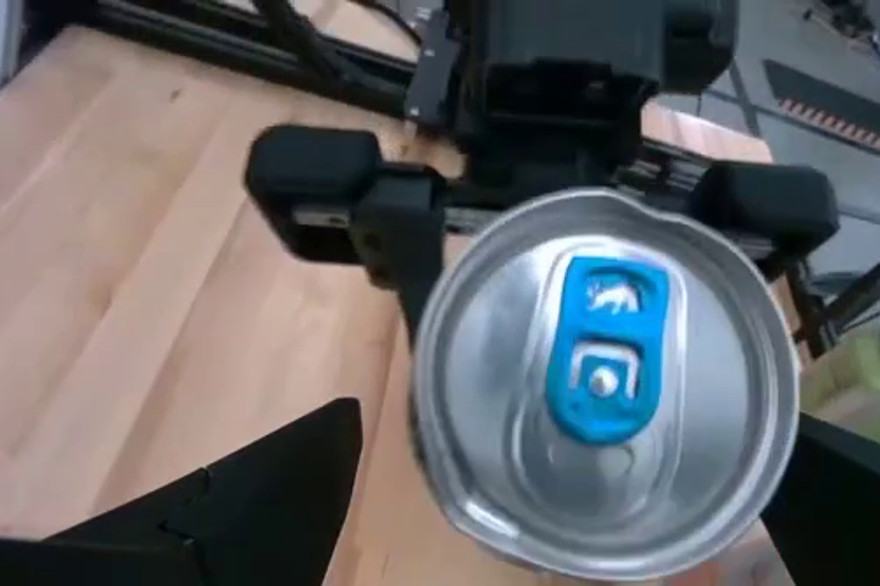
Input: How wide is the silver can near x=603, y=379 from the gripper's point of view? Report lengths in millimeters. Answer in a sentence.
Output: The silver can near x=603, y=379 is approximately 54mm in width.
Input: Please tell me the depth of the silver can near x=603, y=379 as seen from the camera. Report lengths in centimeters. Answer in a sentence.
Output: Seen from the camera, the silver can near x=603, y=379 lies at a depth of 7.4cm.
